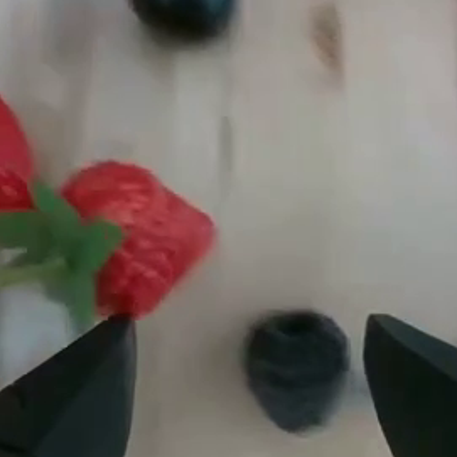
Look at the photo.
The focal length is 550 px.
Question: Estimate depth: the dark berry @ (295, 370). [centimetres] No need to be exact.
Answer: 12 cm

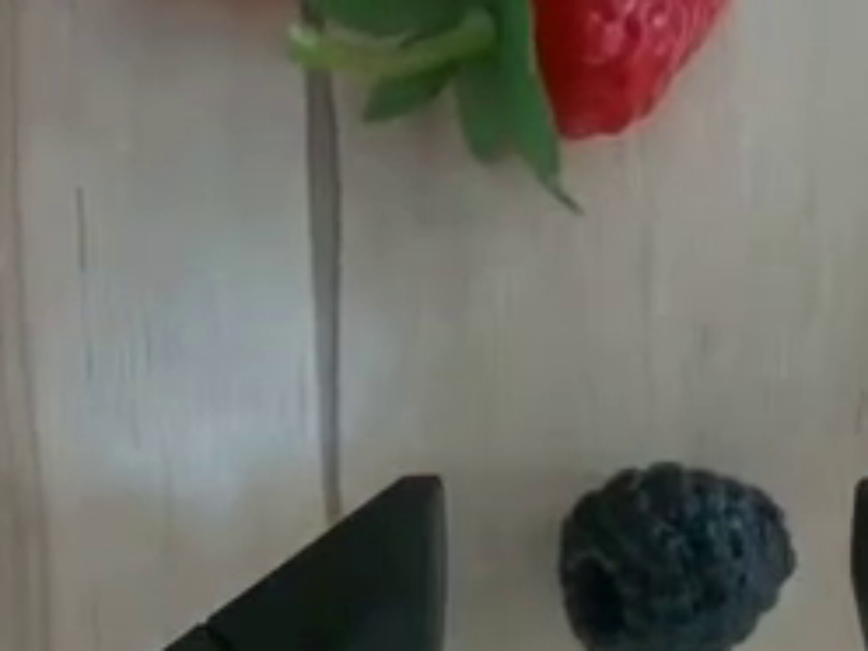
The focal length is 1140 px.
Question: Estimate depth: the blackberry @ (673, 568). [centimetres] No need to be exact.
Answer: 12 cm

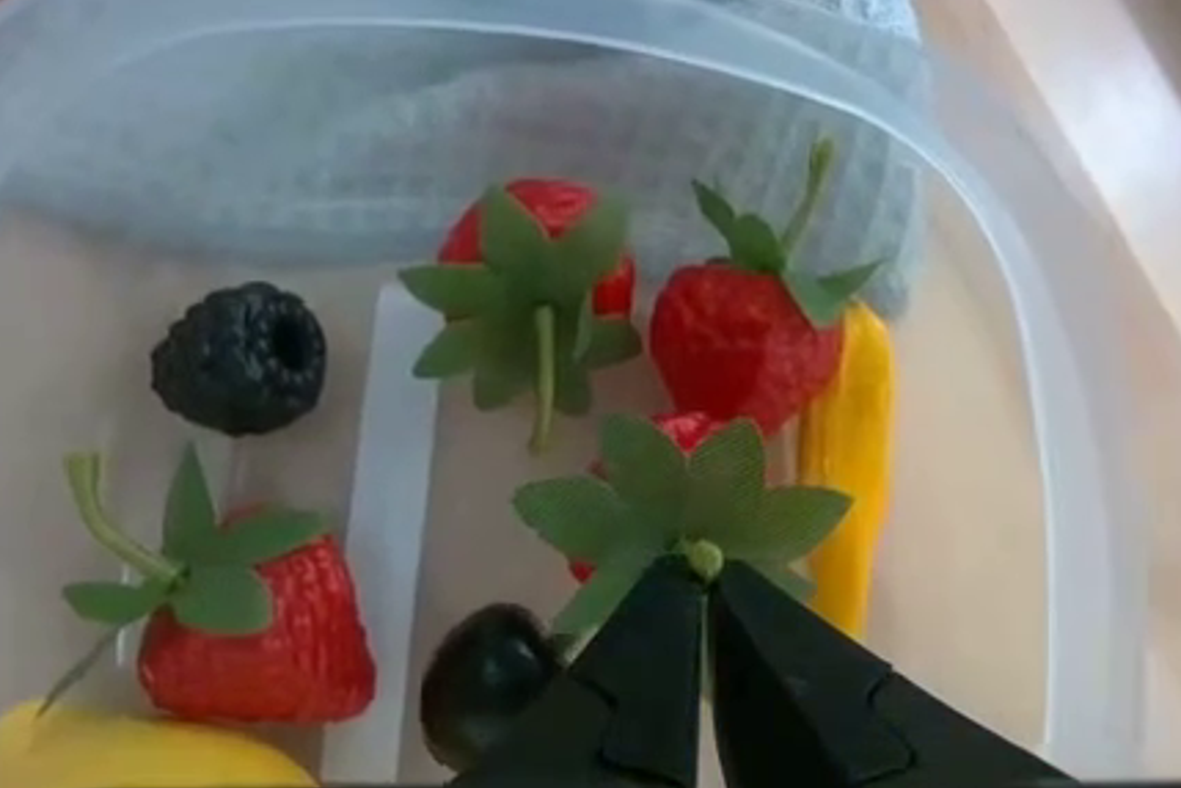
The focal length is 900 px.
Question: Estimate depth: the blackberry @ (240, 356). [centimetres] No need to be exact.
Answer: 13 cm

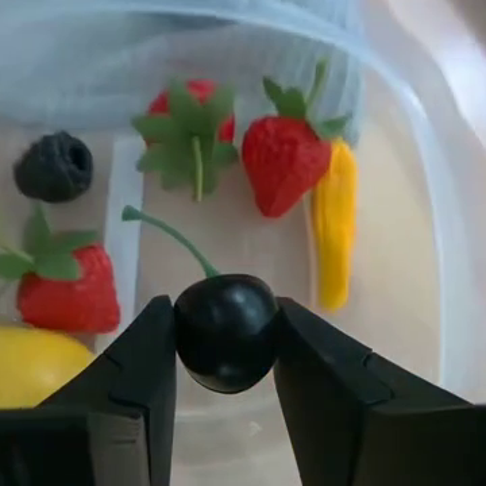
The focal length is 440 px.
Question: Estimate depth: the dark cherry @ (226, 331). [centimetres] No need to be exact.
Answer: 9 cm

